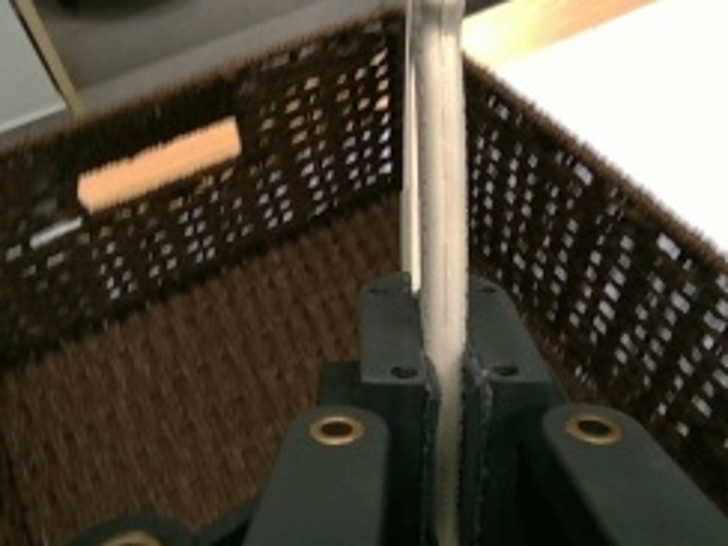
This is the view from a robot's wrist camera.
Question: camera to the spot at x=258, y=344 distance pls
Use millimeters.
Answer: It's 333 mm away.

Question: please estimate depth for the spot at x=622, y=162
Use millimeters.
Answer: 412 mm, roughly.

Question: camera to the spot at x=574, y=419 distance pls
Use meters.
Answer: Close to 0.07 m.

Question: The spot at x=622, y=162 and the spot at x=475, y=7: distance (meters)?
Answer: approx 1.37 m

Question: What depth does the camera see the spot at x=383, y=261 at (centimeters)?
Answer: 36 cm or so.

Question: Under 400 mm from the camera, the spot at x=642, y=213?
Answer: Yep

